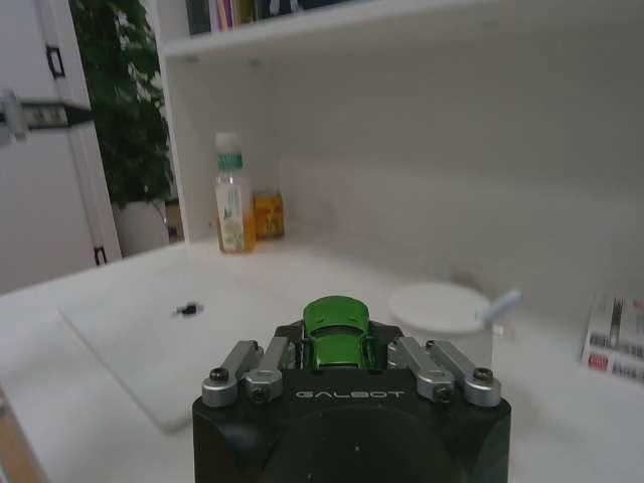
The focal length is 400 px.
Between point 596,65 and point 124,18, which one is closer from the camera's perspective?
point 596,65

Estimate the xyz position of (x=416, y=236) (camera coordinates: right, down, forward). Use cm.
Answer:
(17.1, -1.3, 68.6)

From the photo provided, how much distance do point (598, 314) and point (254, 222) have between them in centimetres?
51.0

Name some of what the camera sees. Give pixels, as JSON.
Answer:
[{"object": "car", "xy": [336, 337]}]

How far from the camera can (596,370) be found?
379mm

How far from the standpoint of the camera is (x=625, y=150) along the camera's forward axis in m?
0.46

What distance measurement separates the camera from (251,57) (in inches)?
27.14

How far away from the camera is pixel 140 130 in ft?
7.71

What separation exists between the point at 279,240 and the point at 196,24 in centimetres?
39.5

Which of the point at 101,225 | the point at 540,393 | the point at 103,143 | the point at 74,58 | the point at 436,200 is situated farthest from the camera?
the point at 103,143

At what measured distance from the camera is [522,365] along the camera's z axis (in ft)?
1.28

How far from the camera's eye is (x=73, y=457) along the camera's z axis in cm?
29.9

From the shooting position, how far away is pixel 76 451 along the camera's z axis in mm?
305

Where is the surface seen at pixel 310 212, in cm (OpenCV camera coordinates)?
(-1.6, -6.7, 84.6)

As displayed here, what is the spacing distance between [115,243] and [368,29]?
1.96 metres

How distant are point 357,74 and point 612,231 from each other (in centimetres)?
45.0

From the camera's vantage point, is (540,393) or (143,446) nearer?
(143,446)

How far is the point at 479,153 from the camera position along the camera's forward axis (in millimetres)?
576
